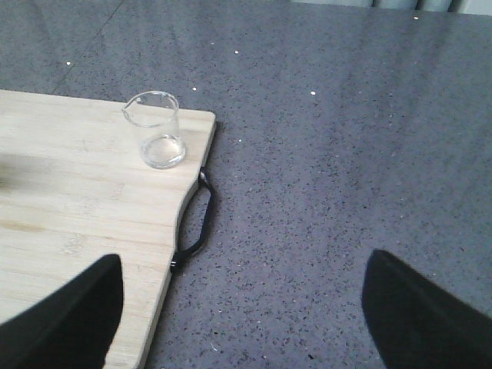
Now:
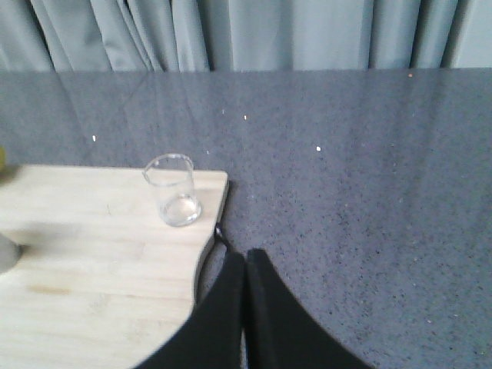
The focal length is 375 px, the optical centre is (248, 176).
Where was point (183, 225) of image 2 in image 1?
[165, 167]
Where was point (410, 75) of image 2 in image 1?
[415, 18]
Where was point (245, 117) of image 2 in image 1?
[236, 51]
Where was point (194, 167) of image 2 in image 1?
[180, 106]
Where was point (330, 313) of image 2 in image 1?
[312, 265]
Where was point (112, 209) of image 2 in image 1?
[88, 144]
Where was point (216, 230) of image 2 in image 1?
[200, 174]
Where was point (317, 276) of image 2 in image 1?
[301, 227]
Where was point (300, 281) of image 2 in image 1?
[284, 232]
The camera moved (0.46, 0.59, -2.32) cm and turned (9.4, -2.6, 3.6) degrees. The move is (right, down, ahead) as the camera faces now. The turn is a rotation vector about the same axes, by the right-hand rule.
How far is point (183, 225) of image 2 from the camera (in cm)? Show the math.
In image 1: (165, 167)
Lens distortion: small
With the camera's turn undone = (165, 167) rotated by (-9.4, 2.6, -3.6) degrees = (183, 233)
Parallax in y = 233 - 225 = 8 px, too small to triangulate
Depth by eye ≈ 39.4 cm
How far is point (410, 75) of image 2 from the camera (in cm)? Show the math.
In image 1: (415, 18)
Lens distortion: small
With the camera's turn undone = (415, 18) rotated by (-9.4, 2.6, -3.6) degrees = (418, 74)
Parallax in x = 418 - 410 = 8 px, too small to triangulate
Depth by eye ≈ 65.9 cm
